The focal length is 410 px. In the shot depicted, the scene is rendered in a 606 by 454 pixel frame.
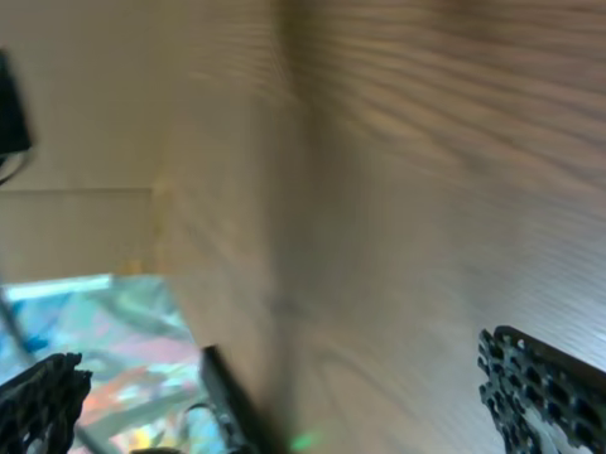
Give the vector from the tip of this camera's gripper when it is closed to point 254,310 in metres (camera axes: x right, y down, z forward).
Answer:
(-0.053, 0.071, 0.416)

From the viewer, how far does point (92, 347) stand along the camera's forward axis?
36.72 inches

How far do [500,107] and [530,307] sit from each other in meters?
0.11

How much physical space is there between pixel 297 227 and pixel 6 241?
639 millimetres

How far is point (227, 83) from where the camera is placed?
0.53 m

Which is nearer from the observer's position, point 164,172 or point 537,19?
point 537,19

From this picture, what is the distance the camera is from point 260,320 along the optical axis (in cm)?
49.5

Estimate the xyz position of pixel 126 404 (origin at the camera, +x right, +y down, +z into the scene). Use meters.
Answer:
(-0.472, 0.475, 1.056)

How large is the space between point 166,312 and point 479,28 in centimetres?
93.4

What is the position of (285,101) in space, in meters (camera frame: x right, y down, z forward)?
(-0.018, -0.128, 0.417)

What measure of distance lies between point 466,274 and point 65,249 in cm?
78.8

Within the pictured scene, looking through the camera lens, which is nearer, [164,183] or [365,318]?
[365,318]

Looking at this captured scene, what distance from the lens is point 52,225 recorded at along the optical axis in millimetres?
759

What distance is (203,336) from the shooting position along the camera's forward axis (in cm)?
67.5

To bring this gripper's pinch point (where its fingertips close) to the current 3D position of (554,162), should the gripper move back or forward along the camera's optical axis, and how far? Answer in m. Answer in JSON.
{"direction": "forward", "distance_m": 0.119}

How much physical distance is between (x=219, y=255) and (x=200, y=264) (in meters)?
0.08

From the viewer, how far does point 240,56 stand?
0.50 metres

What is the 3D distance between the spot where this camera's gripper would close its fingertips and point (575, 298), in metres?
0.18

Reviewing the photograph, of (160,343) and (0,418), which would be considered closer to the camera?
(0,418)

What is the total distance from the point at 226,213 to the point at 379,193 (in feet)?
0.96

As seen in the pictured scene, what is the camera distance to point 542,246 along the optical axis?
8.73 inches

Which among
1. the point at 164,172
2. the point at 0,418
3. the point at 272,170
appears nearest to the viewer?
the point at 0,418

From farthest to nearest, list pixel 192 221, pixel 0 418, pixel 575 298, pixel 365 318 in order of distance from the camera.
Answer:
pixel 192 221
pixel 365 318
pixel 575 298
pixel 0 418

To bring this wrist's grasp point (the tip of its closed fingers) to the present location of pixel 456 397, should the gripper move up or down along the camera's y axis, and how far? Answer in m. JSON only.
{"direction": "down", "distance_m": 0.075}

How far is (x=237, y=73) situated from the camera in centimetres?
50.7

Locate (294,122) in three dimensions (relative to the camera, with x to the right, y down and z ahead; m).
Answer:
(-0.009, -0.103, 0.406)

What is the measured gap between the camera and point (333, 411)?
383mm
